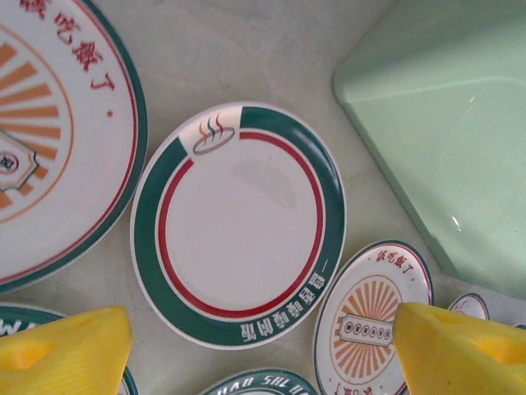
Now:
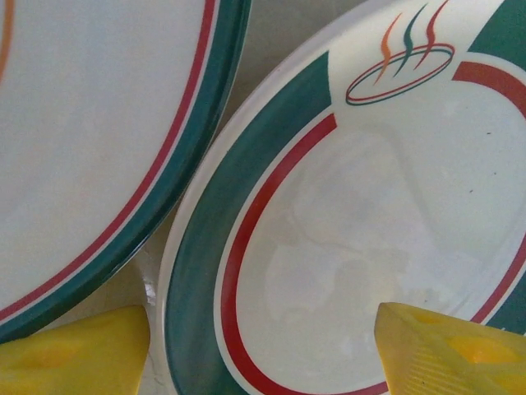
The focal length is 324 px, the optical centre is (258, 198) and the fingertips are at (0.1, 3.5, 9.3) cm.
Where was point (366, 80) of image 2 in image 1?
[199, 144]
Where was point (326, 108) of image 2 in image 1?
[186, 156]
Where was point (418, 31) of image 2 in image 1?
[213, 124]
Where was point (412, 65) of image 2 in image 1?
[217, 136]
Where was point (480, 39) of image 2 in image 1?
[242, 123]
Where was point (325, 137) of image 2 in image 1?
[190, 167]
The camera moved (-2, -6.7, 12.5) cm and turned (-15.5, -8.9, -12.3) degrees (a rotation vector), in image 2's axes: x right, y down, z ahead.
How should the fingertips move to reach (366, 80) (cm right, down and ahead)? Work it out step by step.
Same point in image 1: (199, 144)
Lens distortion: small
With the camera's turn undone = (199, 144) rotated by (15.5, 8.9, 12.3) degrees = (271, 42)
Disparity in x = 271 - 366 = -95 px
Pixels from centre = 271 - 258 = 13 px
Depth = (focal length * move right - pixels from centre * move ahead) / disparity = (324 * (-2) - 13 * 12.5) / (-95) = (-648 - 162.5) / (-95) = -810.5 / (-95) = 8.5 cm
Right of the camera = (x - centre x) * depth / focal length = (366 - 258) * 8.5 / 324 = 2.8 cm
Down from the camera = (y - centre y) * depth / focal length = (80 - 198) * 8.5 / 324 = -3.1 cm
From the fingertips = (right, down, depth) - fingertips = (2.8, -3.1, 8.5) - (0.1, 3.5, 9.3) = (2.7, -6.6, -0.8) cm
Would the fingertips close on that exact spot? no
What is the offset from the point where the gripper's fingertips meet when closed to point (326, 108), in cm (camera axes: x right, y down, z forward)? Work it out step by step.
Same point in image 1: (186, 156)
Lens distortion: small
With the camera's turn undone = (186, 156) rotated by (15.5, 8.9, 12.3) degrees = (255, 53)
Disparity in x = 255 - 326 = -71 px
Pixels from centre = 255 - 258 = -3 px
Depth = (focal length * move right - pixels from centre * move ahead) / disparity = (324 * (-2) - (-3) * 12.5) / (-71) = (-648 - (-37.5)) / (-71) = -610.5 / (-71) = 8.6 cm
Right of the camera = (x - centre x) * depth / focal length = (326 - 258) * 8.6 / 324 = 1.8 cm
Down from the camera = (y - centre y) * depth / focal length = (108 - 198) * 8.6 / 324 = -2.4 cm
From the fingertips = (right, down, depth) - fingertips = (1.8, -2.4, 8.6) - (0.1, 3.5, 9.3) = (1.7, -5.9, -0.7) cm
Would the fingertips close on that exact spot? no
